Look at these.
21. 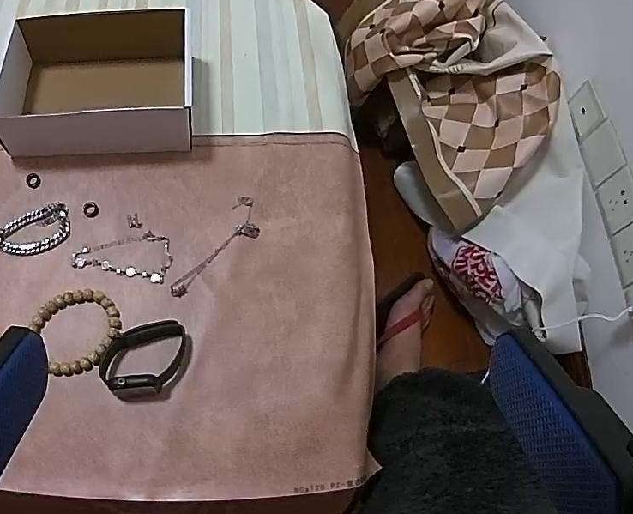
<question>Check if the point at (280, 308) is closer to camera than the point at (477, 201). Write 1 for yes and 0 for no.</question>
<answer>1</answer>
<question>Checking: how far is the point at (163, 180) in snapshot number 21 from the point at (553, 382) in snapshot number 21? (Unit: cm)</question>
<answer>Just about 42.0 cm.</answer>
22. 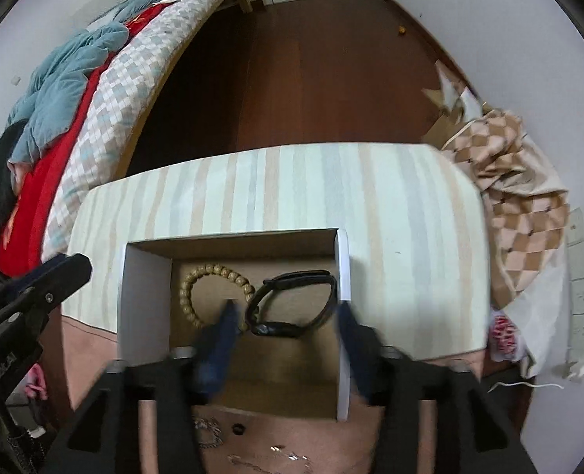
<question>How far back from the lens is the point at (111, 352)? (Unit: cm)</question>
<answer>Roughly 22.2 cm from the viewpoint.</answer>
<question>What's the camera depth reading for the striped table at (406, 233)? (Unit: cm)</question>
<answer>20.0 cm.</answer>
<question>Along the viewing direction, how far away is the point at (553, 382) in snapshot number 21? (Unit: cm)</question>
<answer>I'd estimate 9.3 cm.</answer>
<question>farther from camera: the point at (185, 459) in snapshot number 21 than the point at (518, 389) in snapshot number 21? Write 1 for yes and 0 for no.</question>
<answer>1</answer>
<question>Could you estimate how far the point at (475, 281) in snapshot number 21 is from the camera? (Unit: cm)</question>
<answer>The depth is 79.5 cm.</answer>
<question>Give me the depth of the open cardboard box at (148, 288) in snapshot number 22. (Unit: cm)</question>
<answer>Depth: 19.5 cm.</answer>
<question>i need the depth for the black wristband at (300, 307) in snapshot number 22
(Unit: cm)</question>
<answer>Roughly 19.9 cm from the viewpoint.</answer>
